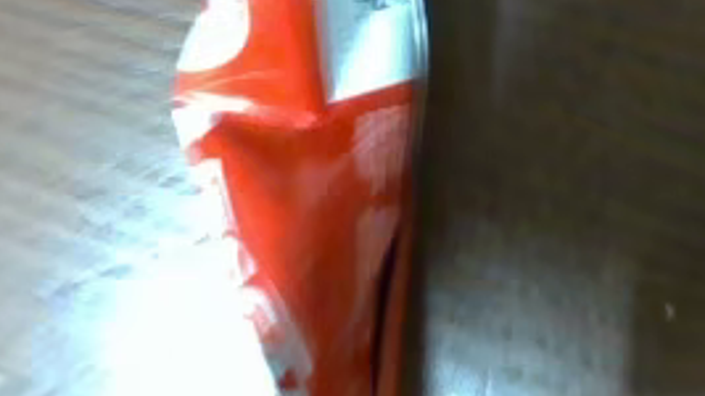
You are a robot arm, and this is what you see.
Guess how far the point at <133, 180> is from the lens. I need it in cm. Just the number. 11.7
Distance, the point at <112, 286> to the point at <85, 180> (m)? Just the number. 0.015
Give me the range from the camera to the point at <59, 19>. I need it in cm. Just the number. 11.5
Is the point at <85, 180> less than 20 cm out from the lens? yes
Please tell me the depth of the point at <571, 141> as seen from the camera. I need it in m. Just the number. 0.103
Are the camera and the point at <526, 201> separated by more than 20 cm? no
